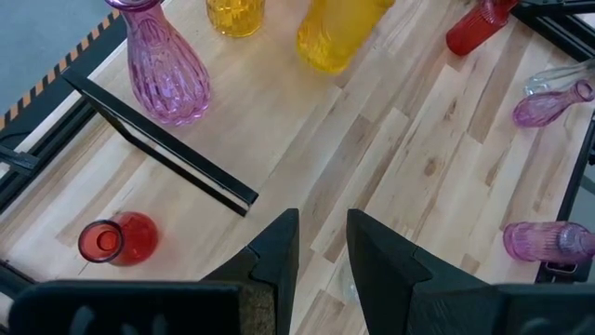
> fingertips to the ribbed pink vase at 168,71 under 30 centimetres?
yep
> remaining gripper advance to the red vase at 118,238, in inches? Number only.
6.8
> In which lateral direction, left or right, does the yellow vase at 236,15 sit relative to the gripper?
left
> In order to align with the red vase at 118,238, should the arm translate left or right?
left
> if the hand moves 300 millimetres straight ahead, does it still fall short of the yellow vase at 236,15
nope
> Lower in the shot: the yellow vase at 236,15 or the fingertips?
the fingertips
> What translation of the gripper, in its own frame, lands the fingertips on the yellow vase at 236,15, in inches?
2.9 to the left, 3.9 up and 9.5 forward
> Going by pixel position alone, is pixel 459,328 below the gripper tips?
yep
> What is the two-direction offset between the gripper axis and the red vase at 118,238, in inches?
7.9 to the left and 4.7 down
